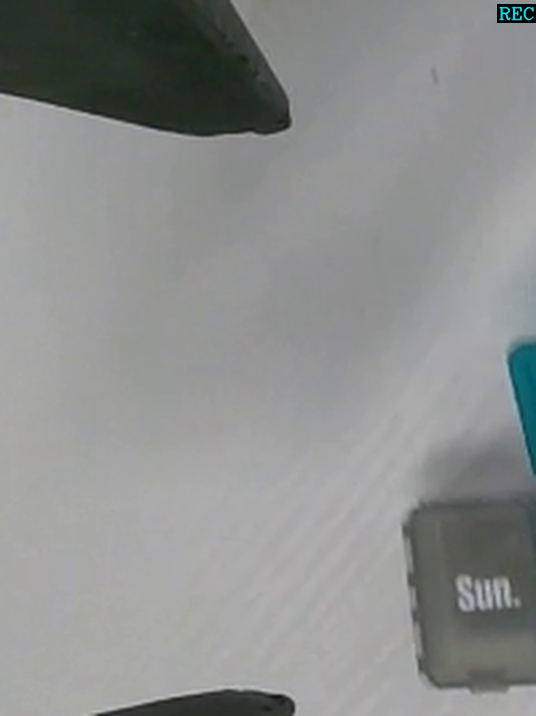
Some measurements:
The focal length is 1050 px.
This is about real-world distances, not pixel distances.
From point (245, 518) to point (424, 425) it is 4.9 centimeters.
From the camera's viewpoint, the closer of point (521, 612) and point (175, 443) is point (521, 612).
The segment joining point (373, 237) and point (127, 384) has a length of 7.0 centimeters.
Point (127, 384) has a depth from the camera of 26.0 centimeters.
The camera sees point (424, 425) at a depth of 23.5 centimeters.
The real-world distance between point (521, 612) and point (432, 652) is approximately 2.0 centimeters.
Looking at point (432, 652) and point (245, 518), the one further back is point (245, 518).
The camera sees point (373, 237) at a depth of 24.0 centimeters.
